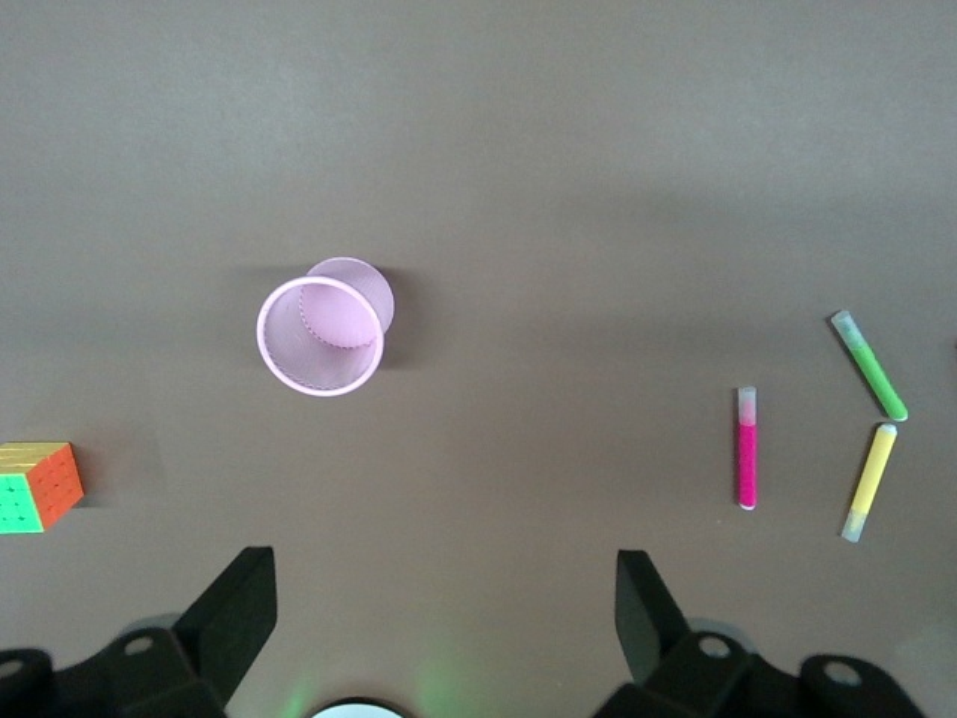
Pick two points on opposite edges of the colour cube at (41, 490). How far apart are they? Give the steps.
True span ≈ 8.1 cm
Edge pixels: (41, 443), (41, 531)
Span in pixels = 531 - 443 = 88 px
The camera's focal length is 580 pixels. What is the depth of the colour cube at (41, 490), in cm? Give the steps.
Depth = focal length * true span / span in pixels = 580 * 8.1 / 88 = 53.4 cm
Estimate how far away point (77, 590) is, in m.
0.605
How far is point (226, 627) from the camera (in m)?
0.123
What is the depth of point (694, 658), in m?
0.101
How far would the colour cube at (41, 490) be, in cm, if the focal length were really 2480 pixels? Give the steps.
Depth = focal length * true span / span in pixels = 2480 * 8.1 / 88 = 228.3 cm
